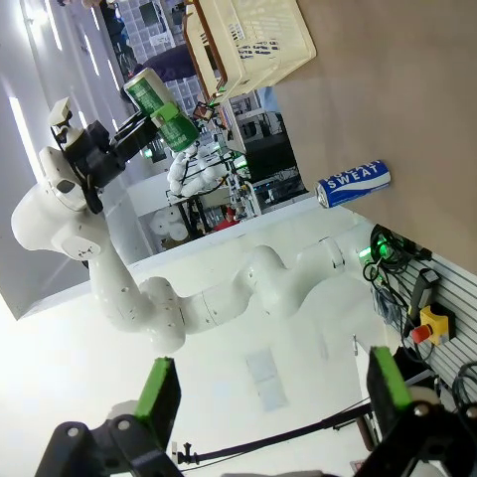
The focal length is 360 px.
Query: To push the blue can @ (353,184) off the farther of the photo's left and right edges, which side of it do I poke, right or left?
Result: Right
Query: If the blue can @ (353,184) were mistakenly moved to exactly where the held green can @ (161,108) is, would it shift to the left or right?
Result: Left
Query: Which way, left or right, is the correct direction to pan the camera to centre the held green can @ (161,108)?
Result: Left
